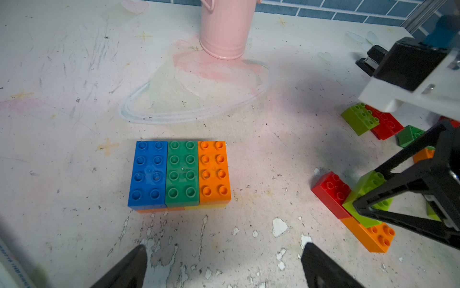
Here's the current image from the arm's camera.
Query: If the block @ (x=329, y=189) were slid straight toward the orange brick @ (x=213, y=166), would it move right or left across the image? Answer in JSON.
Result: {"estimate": "left"}
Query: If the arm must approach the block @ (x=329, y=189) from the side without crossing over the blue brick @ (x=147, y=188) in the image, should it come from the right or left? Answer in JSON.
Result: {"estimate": "right"}
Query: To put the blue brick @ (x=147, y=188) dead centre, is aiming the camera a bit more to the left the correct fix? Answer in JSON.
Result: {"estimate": "yes"}
